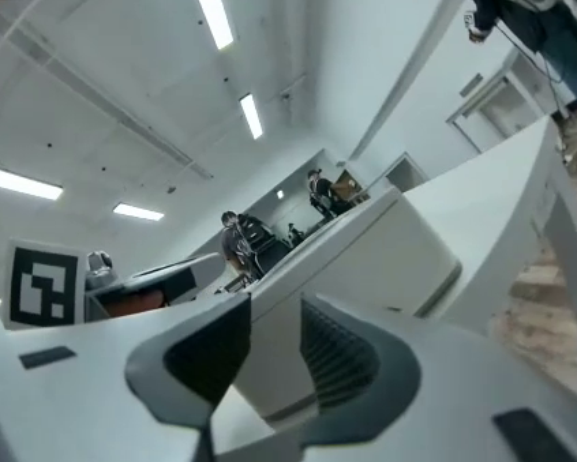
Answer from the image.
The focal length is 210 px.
Query: If I'm looking through this camera, how far away is the spot at (x=105, y=86) (feet)? Digits only.
Result: 4.9
Query: Range to the spot at (x=289, y=78) (feet)? Digits only.
Result: 10.4
Query: Relative to the camera, is the spot at (x=123, y=121) nearer than the spot at (x=224, y=143)?
Result: yes
Query: If you measured from the camera, would the spot at (x=359, y=123) or the spot at (x=302, y=162) be closer?
Result: spot at (x=359, y=123)
Query: Roughly how far is the spot at (x=302, y=162) from the spot at (x=224, y=143) in the actual scene (feet)? Digits only.
Result: 6.2
Query: What is the distance between the camera and the spot at (x=116, y=218) (feet)? Digits only.
Result: 12.4
Query: Find the real distance, not the image one, between the spot at (x=359, y=123) and the spot at (x=116, y=218). Use feet. Digits only.
Result: 17.9
Query: How far apart, point to point, are the spot at (x=289, y=78) and the spot at (x=105, y=86) (feet)? Digits only.
Result: 9.9
